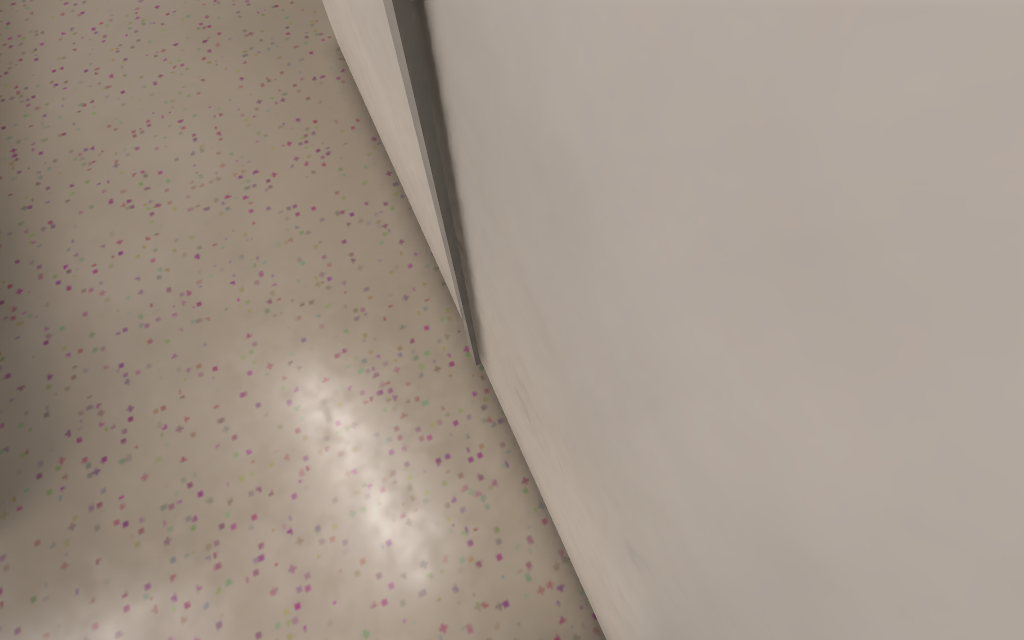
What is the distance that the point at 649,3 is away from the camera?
0.066 metres

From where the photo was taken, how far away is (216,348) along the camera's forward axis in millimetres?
725

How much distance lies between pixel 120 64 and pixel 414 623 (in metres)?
1.150

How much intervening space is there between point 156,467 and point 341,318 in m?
0.323

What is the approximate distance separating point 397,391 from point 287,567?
0.266m

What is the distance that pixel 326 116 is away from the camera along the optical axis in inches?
34.97

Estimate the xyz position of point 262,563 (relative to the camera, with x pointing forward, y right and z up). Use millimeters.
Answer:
(622, -329, -322)

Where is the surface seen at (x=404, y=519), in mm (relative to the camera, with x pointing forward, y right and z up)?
(643, -147, -272)

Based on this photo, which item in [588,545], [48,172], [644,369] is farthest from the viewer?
[48,172]

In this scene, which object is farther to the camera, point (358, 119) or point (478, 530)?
point (358, 119)

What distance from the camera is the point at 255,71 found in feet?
3.039

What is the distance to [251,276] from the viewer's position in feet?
2.524

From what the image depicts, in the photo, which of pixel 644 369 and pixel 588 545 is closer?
pixel 644 369

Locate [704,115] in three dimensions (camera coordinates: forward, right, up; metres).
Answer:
(0.065, 0.027, 0.028)

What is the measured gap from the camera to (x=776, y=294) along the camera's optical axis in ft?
0.216

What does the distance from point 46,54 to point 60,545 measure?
37.07 inches

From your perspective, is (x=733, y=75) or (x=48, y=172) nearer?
(x=733, y=75)

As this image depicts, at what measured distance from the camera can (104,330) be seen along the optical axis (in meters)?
0.734

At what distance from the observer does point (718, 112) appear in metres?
0.062

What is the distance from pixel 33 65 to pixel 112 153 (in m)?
0.303

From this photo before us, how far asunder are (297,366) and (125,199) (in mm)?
456

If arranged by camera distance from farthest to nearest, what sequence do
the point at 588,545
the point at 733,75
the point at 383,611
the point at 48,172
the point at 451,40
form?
the point at 48,172 → the point at 383,611 → the point at 588,545 → the point at 451,40 → the point at 733,75

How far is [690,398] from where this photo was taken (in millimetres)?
104
